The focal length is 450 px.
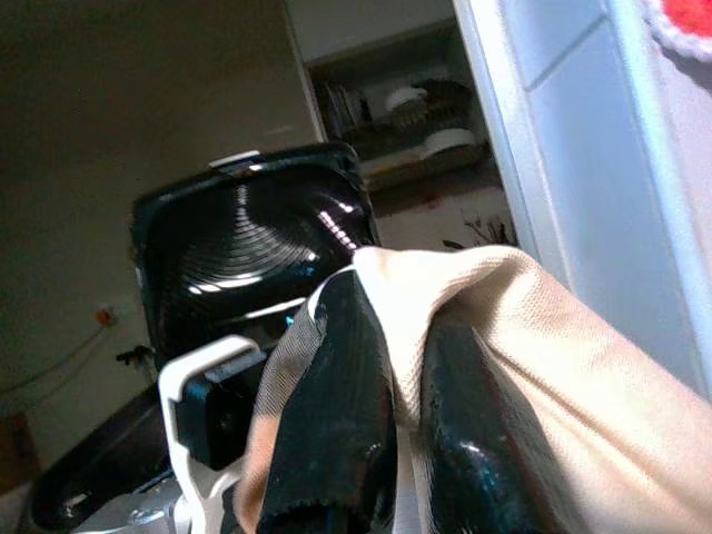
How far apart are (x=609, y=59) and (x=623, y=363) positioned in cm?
25.6

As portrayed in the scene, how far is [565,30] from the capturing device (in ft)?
1.073

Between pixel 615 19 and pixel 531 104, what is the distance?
0.142 meters

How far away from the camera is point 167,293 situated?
2.754 ft

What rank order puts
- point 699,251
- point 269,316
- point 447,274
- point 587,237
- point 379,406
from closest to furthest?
point 379,406 < point 447,274 < point 699,251 < point 587,237 < point 269,316

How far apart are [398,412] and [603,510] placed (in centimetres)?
4.4

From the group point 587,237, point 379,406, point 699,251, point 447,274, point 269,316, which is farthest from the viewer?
point 269,316

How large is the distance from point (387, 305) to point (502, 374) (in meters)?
0.022

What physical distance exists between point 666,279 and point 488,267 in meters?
0.248

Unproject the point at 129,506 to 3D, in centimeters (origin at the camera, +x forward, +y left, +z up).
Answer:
(24.2, 12.2, -13.2)

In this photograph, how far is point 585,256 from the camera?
369mm

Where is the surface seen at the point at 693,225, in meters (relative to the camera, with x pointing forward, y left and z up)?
(0.257, -0.193, 0.021)

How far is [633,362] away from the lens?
95 millimetres

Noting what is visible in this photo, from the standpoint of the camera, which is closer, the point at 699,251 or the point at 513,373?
the point at 513,373

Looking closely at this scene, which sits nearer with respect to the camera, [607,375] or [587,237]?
[607,375]

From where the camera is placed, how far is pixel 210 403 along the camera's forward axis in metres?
0.181

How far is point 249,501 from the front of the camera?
4.80 inches

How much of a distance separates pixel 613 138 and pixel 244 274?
0.667 metres

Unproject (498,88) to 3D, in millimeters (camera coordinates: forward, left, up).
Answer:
(418, -133, 162)

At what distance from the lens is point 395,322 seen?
77mm

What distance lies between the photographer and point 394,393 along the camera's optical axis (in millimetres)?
74

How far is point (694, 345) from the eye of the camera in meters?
0.266

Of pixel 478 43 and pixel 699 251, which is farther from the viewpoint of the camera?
pixel 478 43
